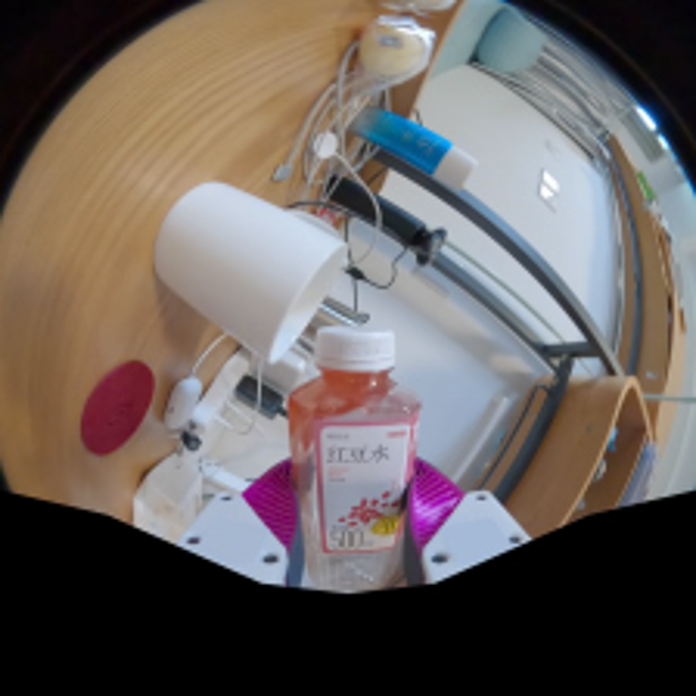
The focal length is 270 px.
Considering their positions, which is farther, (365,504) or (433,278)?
(433,278)

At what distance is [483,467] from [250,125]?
61.9 centimetres

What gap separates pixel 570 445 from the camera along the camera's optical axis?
0.295 m

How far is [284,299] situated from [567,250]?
2.694 feet

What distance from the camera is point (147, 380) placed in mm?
165

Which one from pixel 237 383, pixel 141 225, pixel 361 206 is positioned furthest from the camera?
pixel 237 383

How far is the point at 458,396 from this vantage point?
477 mm

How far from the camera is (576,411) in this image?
0.319m

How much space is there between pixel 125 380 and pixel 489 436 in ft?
1.907

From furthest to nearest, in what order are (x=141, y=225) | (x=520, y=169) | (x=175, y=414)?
(x=520, y=169) → (x=175, y=414) → (x=141, y=225)

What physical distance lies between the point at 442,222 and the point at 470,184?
169 millimetres

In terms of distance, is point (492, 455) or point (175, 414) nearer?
point (175, 414)

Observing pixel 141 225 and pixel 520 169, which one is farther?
pixel 520 169

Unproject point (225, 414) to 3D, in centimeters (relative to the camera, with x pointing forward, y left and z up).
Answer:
(40.3, 20.2, -11.1)

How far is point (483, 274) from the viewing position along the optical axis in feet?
1.535

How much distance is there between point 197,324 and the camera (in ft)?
0.685

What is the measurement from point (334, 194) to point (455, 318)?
1.043ft

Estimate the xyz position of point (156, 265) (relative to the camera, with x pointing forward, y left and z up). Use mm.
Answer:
(116, 105, 45)

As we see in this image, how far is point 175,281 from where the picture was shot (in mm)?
116

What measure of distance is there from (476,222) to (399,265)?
20.4cm

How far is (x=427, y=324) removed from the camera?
47.5cm

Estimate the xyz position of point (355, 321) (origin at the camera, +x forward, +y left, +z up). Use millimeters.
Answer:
(319, -8, 30)

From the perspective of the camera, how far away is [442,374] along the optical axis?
47.5 cm
